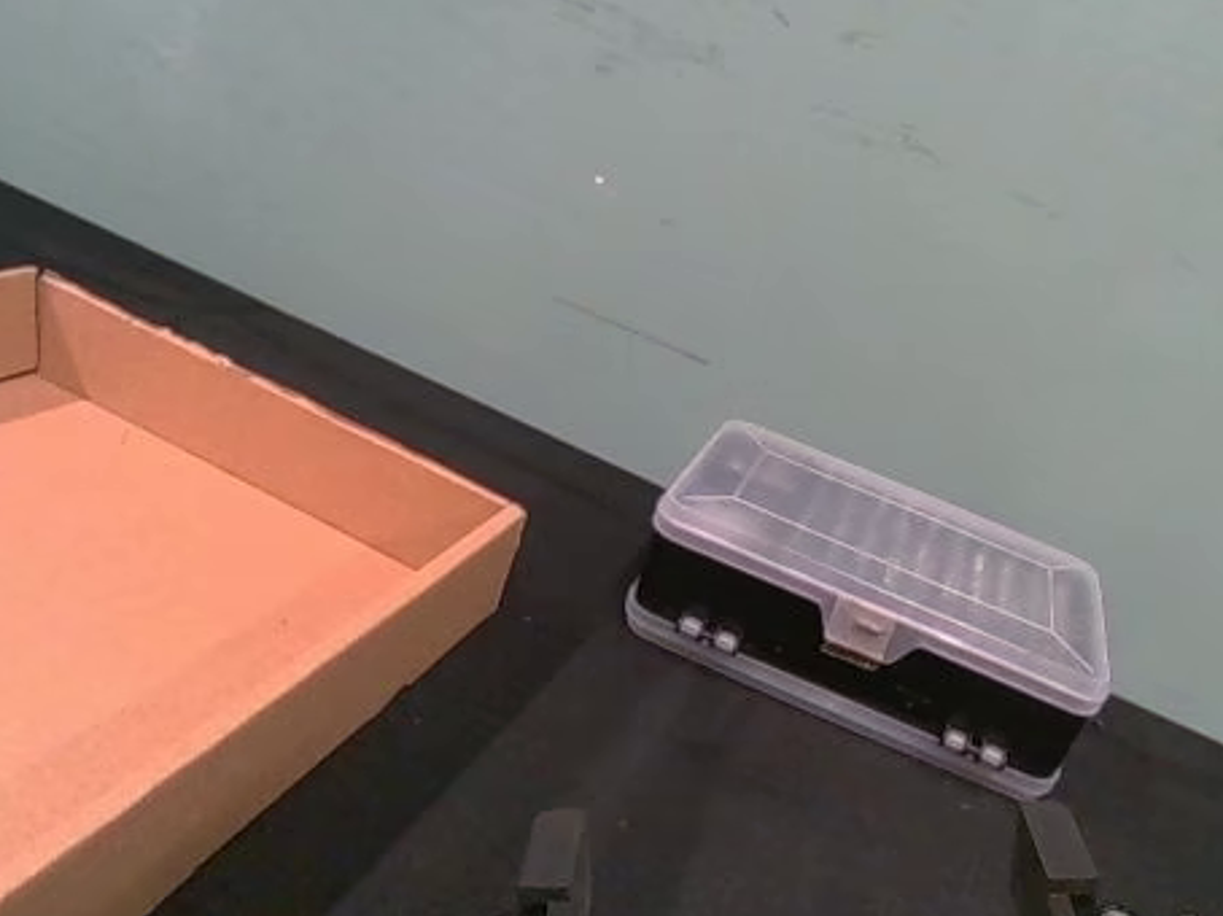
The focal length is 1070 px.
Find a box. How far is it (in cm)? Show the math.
Location: (817, 580)
Opposite edges: (656, 515), (1104, 702)
Span in pixels = sqrt((1104 - 656)**2 + (702 - 515)**2) = 485 px
Real span ~ 15.4 cm
Depth = focal length * real span / span in pixels = 1070 * 15.4 / 485 = 34.0 cm
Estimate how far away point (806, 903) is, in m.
0.289
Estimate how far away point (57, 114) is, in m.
0.822
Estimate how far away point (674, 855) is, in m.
0.288
